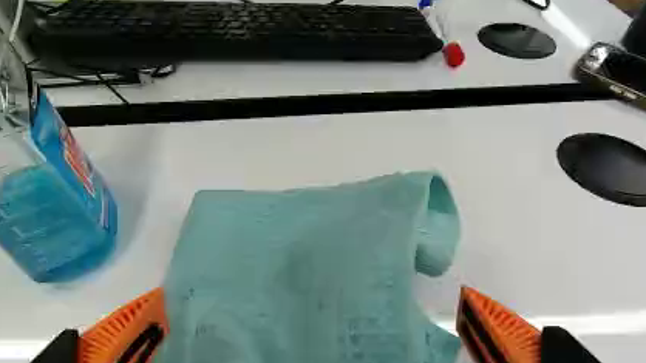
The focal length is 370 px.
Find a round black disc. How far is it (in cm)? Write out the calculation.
Location: (512, 39)
Edges: (477, 36), (556, 45)
Size in the image = √((556 − 477)² + (45 − 36)²) = 80 px
Actual size ≈ 9.3 cm
Depth = focal length × actual size / size in the image = 370 × 9.3 / 80 = 43.0 cm
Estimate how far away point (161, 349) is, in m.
0.197
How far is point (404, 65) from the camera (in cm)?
41.6
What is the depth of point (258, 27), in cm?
41.5
